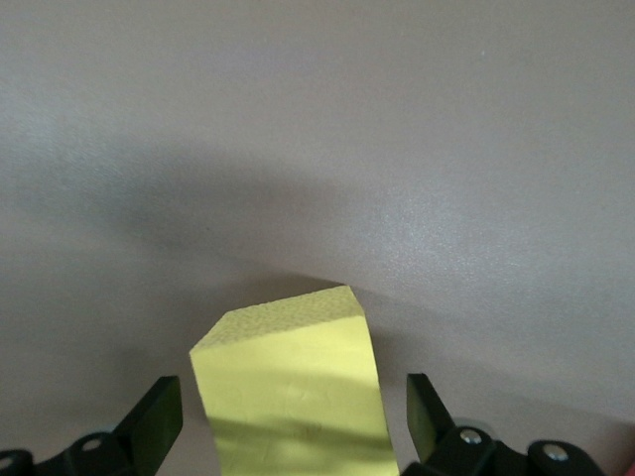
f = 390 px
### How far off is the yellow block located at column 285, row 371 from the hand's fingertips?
It measures 0.041 metres.

